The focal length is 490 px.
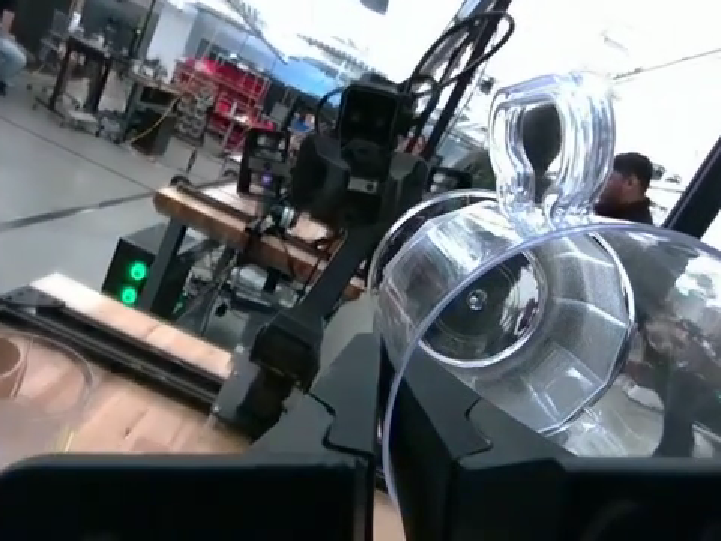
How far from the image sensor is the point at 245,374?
0.72m

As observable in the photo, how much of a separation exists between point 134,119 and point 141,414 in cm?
550.4

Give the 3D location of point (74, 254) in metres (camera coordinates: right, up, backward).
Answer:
(-1.724, 0.096, -2.847)

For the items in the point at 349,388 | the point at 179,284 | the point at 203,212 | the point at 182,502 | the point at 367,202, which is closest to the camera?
the point at 182,502

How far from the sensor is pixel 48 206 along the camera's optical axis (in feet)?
10.76

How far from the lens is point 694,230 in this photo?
0.57m

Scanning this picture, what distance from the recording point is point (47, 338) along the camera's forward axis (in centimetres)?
61.8

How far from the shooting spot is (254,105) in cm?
527.0

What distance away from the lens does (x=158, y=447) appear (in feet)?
1.81

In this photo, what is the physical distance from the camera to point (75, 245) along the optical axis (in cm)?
295.7

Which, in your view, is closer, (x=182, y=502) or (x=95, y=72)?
(x=182, y=502)

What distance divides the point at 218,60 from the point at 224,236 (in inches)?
164.66

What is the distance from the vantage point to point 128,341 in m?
0.70

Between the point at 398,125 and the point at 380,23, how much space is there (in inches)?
205.10

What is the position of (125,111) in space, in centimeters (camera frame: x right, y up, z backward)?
(-258.1, 173.9, -521.7)

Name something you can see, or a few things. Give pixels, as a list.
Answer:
- clear handled glass [565, 322]

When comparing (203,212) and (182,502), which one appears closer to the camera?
(182,502)

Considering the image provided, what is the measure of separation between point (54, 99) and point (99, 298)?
5.51 meters
